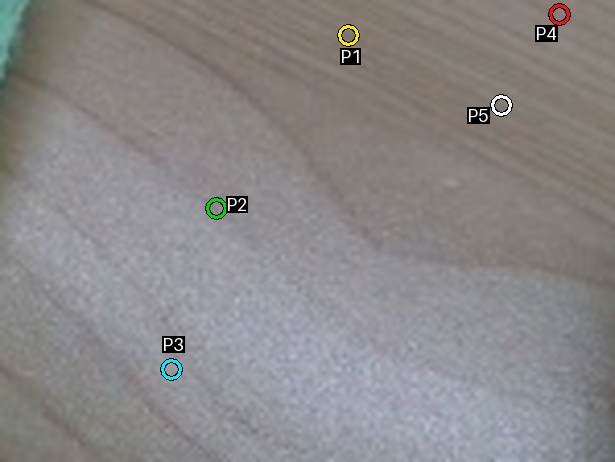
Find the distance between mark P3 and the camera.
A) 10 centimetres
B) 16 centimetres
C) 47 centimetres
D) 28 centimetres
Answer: A
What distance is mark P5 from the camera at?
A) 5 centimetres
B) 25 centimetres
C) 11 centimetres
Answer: C
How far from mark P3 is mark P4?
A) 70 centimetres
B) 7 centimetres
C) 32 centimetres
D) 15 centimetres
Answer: B
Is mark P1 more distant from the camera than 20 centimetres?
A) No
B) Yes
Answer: A
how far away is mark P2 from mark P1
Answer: 3 centimetres
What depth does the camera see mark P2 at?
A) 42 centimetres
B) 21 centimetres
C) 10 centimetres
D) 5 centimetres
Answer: C
